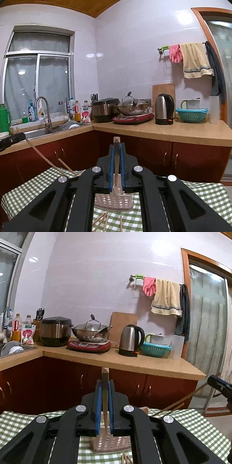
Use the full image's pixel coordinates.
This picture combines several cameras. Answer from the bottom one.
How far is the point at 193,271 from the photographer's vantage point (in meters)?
1.263

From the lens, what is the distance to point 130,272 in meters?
1.177

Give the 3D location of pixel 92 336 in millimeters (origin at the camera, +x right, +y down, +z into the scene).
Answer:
(-174, -86, 937)

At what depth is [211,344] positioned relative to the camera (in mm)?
1375

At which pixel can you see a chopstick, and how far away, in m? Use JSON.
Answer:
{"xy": [104, 382], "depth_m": 0.113}

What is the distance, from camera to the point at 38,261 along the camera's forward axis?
3.536ft

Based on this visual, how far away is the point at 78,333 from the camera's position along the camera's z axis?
37.18 inches

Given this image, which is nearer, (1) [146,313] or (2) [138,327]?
(2) [138,327]

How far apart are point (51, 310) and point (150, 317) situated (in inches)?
44.60

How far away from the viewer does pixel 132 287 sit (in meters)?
1.199

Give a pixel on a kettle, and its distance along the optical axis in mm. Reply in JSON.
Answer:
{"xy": [131, 340], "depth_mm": 920}

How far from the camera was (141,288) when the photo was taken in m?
1.178

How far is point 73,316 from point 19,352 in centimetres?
79.5

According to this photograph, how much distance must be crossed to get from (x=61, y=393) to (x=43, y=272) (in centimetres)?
149.3

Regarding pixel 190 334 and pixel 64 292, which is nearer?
pixel 64 292

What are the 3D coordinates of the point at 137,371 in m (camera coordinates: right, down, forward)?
(0.123, 0.133, 0.719)

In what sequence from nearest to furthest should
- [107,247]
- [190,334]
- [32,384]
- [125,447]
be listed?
[125,447] → [32,384] → [107,247] → [190,334]

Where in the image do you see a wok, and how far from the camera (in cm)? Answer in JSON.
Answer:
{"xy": [92, 332], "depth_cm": 91.3}

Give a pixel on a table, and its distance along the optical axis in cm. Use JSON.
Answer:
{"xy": [8, 428], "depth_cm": 27.7}

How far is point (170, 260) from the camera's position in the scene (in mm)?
1087

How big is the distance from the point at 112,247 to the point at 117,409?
5.329 ft
